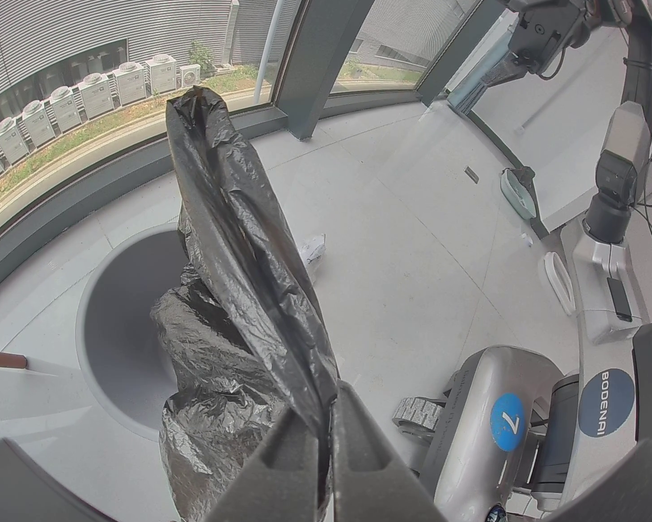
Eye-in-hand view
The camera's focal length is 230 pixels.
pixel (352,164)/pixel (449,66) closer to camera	pixel (352,164)
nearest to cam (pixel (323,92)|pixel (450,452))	pixel (450,452)
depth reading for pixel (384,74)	1.100 m
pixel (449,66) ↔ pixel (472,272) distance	1.620 m
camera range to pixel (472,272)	0.813 m
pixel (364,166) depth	0.825 m
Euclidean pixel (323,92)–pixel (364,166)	0.304 m
